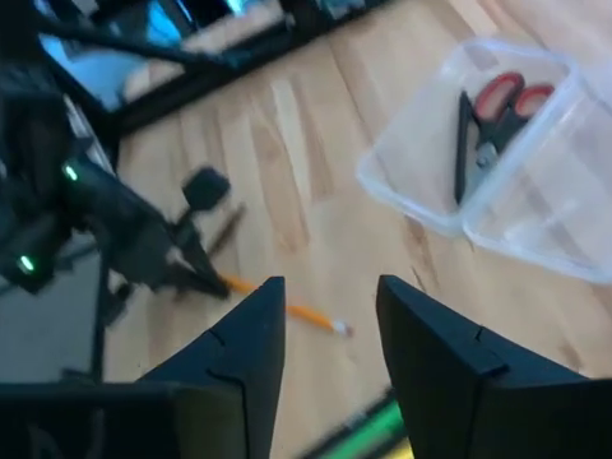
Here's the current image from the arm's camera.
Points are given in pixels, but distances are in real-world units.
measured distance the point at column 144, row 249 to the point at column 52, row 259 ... 8.6 centimetres
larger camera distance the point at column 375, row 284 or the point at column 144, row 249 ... the point at column 375, row 284
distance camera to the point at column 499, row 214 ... 38.4 centimetres
